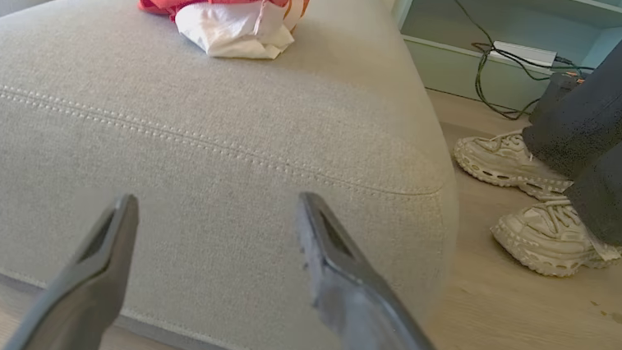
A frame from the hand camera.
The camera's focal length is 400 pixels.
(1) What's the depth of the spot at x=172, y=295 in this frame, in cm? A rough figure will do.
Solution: 39 cm
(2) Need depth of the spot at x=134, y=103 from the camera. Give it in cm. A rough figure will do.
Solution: 33 cm
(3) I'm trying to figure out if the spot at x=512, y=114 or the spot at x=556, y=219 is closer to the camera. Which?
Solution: the spot at x=556, y=219
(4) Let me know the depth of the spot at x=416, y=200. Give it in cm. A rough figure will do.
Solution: 35 cm
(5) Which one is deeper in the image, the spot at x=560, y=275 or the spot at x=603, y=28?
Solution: the spot at x=603, y=28
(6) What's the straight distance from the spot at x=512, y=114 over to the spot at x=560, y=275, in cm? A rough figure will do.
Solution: 88 cm
